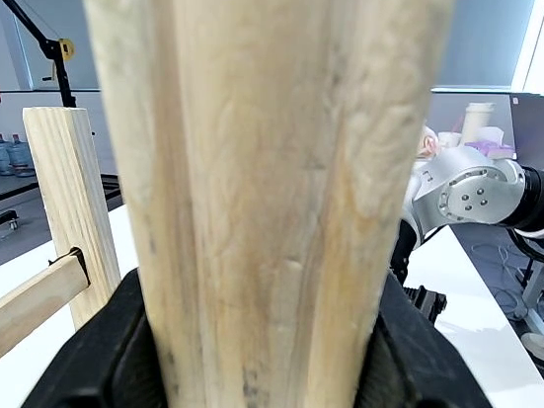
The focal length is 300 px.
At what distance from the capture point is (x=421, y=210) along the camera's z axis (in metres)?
0.274

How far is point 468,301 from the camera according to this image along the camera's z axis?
1.302ft

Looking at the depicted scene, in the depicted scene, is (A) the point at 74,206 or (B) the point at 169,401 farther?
(A) the point at 74,206

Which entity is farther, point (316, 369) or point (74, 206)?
point (74, 206)

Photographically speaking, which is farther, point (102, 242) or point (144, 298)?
point (102, 242)

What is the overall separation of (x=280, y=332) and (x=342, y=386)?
1.9 cm

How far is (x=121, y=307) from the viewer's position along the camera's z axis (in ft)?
0.203

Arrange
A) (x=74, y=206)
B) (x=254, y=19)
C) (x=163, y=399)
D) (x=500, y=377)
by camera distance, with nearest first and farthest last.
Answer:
(x=254, y=19) < (x=163, y=399) < (x=74, y=206) < (x=500, y=377)

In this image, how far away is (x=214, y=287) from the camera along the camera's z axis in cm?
5.6

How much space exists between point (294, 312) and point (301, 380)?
0.017 meters

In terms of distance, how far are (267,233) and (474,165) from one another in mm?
285

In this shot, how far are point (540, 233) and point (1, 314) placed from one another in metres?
0.439

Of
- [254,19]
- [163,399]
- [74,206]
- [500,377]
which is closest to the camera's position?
[254,19]

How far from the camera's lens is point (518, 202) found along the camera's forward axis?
0.281 meters

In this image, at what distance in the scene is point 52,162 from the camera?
0.606ft

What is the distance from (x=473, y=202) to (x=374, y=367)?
269 millimetres

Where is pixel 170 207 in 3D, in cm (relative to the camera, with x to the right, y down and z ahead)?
(-1.8, 0.1, 5.3)

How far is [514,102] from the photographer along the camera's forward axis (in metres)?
0.866

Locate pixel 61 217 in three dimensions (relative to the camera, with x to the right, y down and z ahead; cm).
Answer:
(-13.7, 0.9, 19.4)

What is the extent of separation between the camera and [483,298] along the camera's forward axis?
405 millimetres

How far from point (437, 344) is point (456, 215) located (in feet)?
0.852

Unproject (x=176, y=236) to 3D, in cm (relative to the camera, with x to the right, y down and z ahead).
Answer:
(-1.7, 0.6, 5.4)

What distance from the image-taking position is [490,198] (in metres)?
0.274
